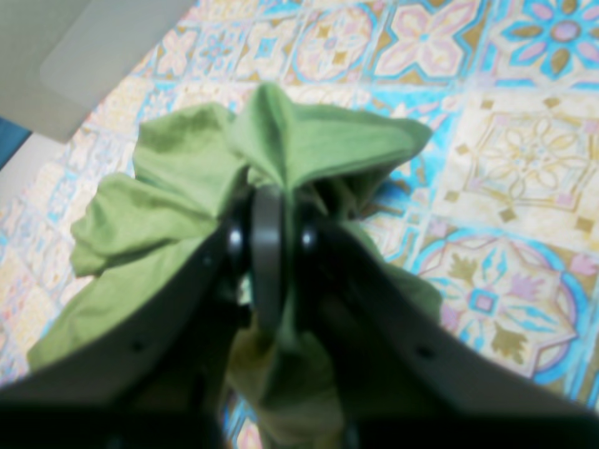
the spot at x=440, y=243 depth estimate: 0.22 metres
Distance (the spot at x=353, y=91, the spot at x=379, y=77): 0.02 metres
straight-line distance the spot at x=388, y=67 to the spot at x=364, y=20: 0.06 metres
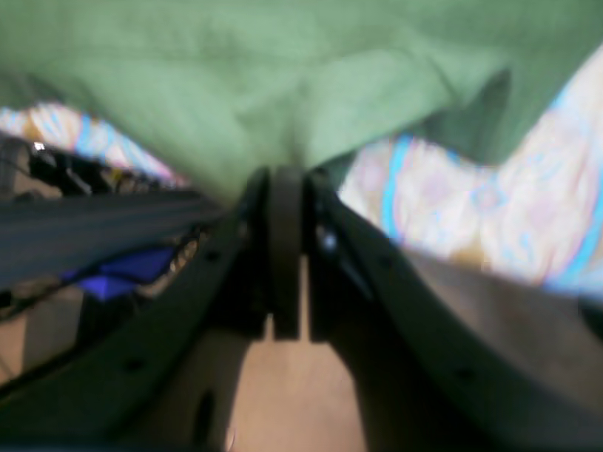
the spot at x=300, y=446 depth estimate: 1.04 metres
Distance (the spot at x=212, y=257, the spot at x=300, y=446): 1.11 metres
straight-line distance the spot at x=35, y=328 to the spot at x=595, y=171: 1.52 metres
